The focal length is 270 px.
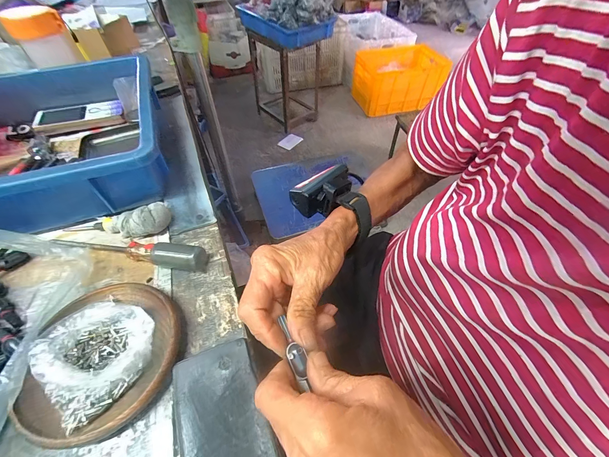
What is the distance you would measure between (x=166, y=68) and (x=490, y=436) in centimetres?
77.7

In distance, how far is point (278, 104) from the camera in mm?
1763

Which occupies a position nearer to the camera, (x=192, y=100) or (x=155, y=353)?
(x=155, y=353)

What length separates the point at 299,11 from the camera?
1.089m

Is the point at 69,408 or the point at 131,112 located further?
the point at 131,112

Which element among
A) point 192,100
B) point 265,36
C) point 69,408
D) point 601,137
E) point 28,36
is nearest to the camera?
point 601,137

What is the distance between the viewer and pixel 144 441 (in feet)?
0.615

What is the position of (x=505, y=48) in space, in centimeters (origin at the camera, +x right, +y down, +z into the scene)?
(13.5, -12.1, 18.3)

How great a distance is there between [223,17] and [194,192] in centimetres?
224.7

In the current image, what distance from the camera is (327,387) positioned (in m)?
0.159

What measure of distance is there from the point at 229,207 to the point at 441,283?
903mm

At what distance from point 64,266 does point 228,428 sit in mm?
234

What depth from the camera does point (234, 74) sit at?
208.8 cm

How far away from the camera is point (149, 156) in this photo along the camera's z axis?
0.274m

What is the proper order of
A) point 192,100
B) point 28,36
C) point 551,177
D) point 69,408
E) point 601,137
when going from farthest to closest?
1. point 192,100
2. point 28,36
3. point 69,408
4. point 551,177
5. point 601,137

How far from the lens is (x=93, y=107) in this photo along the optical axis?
432 millimetres

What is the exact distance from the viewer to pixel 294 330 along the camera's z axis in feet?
0.608

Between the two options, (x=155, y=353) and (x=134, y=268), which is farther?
(x=134, y=268)

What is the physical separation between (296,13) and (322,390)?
1.327 metres

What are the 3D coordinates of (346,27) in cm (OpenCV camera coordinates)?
(27.3, -131.1, 177.4)

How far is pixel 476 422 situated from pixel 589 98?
22.6 cm

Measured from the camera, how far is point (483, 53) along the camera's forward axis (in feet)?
0.666

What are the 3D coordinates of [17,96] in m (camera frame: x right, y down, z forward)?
(-0.434, -0.200, 0.411)
